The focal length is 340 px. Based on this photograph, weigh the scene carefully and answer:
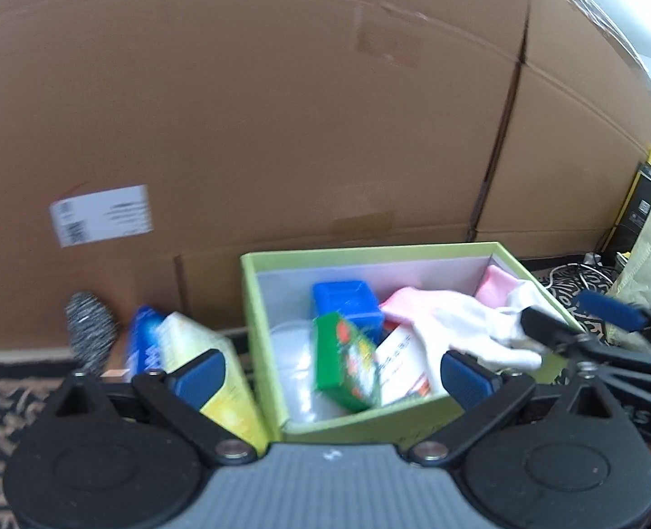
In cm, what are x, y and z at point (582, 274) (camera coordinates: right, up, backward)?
(49.8, -1.7, -51.2)

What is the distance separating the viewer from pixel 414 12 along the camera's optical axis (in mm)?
213

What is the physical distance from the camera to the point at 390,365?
0.832 feet

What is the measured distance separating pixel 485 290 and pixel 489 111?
0.20 m

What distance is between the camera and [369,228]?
0.33 metres

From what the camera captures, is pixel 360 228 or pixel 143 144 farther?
pixel 360 228

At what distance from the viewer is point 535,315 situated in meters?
0.21

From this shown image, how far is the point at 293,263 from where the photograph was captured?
28.7cm

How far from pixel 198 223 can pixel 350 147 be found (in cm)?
13.9

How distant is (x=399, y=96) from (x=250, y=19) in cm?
14.0

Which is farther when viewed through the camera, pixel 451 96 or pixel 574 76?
pixel 574 76

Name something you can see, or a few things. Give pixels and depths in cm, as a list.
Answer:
- blue square tub (346, 295): 29.6 cm
- blue packet (142, 334): 23.5 cm
- cardboard wall (285, 135): 24.3 cm
- white printed pack (398, 361): 25.5 cm
- yellow-green pack (237, 409): 20.6 cm
- white label (102, 214): 21.5 cm

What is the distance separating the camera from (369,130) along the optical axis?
0.27 meters

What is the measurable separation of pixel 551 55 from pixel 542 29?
3.8 centimetres

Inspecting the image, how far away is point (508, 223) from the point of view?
410 millimetres

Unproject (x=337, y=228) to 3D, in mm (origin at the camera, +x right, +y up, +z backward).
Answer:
(12, 33, -313)

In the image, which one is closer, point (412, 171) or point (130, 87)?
point (130, 87)

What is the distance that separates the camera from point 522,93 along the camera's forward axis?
0.971 ft
